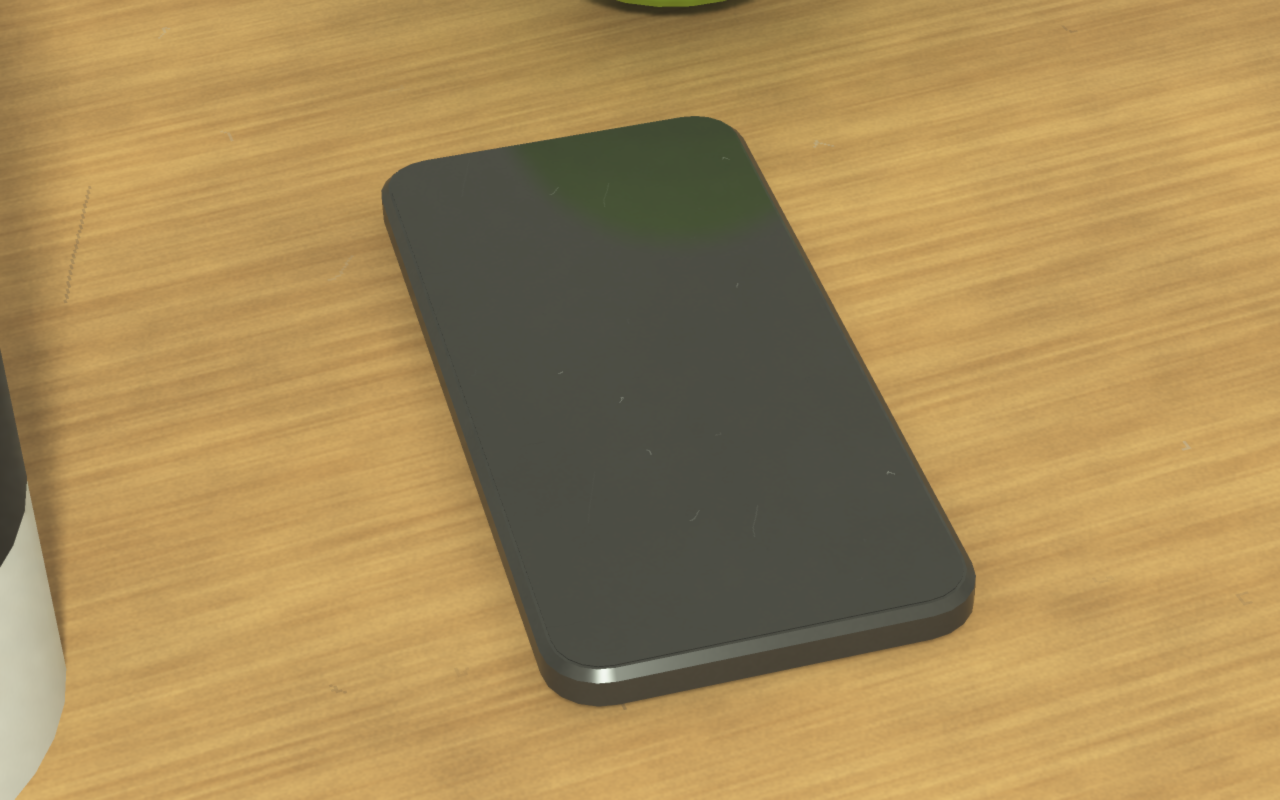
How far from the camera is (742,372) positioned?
0.498m

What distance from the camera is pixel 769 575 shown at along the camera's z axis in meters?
0.458

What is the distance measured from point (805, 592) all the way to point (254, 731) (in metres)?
0.089

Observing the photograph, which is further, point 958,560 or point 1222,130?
point 1222,130

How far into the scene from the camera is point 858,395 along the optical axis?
0.493m

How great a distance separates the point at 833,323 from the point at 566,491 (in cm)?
6.4

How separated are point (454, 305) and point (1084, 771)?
149mm

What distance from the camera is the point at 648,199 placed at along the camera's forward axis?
540 mm

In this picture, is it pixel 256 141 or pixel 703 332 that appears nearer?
pixel 703 332

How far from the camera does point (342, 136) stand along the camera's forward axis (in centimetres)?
57.4

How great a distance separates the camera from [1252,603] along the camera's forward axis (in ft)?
1.515

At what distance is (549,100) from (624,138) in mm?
32

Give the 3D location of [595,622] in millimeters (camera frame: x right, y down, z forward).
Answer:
(-7, 35, 450)

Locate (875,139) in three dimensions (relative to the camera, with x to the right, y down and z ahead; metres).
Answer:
(0.047, -0.052, 0.568)

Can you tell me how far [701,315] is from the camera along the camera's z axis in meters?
0.511

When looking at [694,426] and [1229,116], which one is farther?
[1229,116]

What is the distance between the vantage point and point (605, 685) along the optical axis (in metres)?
0.442
